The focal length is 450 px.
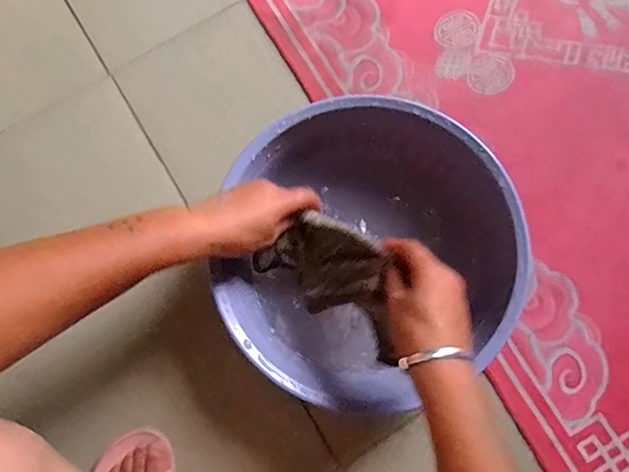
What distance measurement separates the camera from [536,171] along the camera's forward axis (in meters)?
0.589

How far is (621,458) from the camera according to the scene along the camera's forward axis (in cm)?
52.6

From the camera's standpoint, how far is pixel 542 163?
59.1cm

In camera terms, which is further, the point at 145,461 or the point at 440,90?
the point at 440,90

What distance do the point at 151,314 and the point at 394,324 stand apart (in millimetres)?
337

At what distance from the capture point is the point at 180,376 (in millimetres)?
573

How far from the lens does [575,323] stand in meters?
0.555

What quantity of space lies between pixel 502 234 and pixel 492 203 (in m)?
0.037

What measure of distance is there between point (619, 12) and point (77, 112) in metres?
0.779

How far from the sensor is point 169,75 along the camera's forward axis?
0.627 meters

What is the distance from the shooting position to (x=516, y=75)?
62.0 cm

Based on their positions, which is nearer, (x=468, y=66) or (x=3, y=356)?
(x=3, y=356)

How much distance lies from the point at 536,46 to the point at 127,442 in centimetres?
74.5

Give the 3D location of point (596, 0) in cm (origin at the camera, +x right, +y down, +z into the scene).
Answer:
(40.5, -33.9, 64.1)

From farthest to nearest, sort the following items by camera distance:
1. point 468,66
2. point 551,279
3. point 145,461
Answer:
point 468,66 > point 551,279 > point 145,461

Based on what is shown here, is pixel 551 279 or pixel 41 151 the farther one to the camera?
pixel 41 151

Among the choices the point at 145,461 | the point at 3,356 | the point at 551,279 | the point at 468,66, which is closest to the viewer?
the point at 3,356

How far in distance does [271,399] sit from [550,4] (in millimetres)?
672

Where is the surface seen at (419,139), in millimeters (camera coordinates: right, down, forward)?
(126, -115, 532)

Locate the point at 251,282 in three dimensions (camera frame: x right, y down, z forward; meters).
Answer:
(-0.075, 0.055, 0.533)

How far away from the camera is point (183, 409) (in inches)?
22.35

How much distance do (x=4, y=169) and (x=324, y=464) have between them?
23.15 inches

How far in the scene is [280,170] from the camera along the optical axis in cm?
53.0
